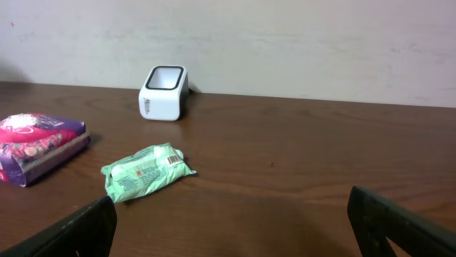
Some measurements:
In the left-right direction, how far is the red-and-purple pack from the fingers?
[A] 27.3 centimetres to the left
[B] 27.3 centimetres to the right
[A]
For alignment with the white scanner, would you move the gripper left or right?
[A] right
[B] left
[B]
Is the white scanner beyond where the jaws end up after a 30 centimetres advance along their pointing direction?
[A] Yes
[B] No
[A]
